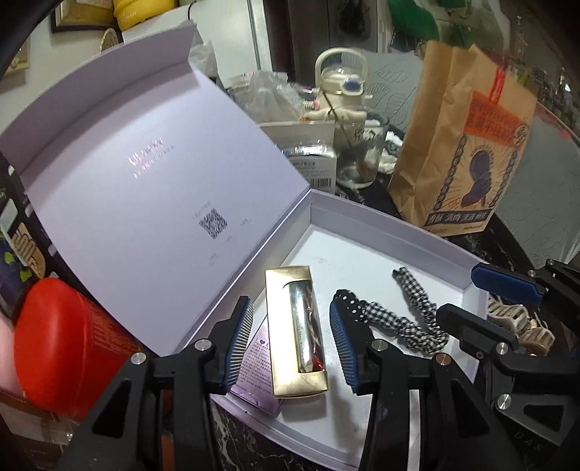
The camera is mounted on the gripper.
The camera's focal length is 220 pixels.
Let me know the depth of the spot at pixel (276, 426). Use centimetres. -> I'd say 13.2cm.
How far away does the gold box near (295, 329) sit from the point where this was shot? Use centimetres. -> The gold box near (295, 329) sits about 14.9cm away.
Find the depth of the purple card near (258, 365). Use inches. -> It's 6.7in away.
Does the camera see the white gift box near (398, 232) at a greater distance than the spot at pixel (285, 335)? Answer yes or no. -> yes
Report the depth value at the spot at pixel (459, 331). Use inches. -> Around 3.5in.
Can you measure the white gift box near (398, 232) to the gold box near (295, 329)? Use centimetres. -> Somewhere around 14.6cm.
